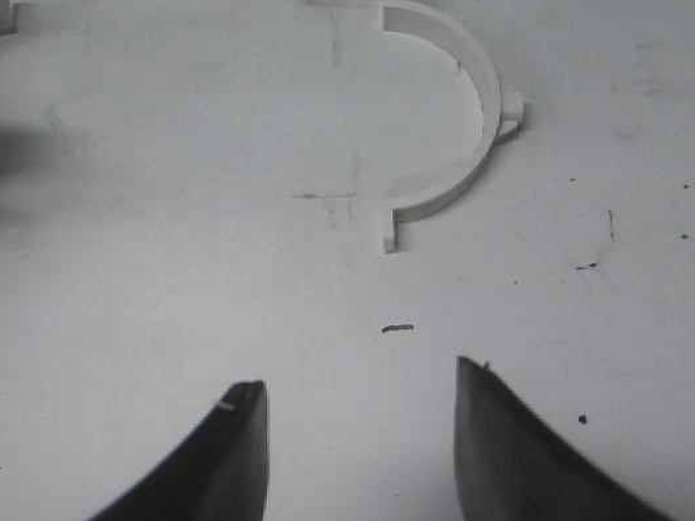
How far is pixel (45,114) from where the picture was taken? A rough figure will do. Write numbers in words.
three hundred sixty-one millimetres
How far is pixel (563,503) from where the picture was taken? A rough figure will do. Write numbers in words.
seventy-five millimetres
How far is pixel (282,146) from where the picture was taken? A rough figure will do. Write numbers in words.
three hundred fifty millimetres
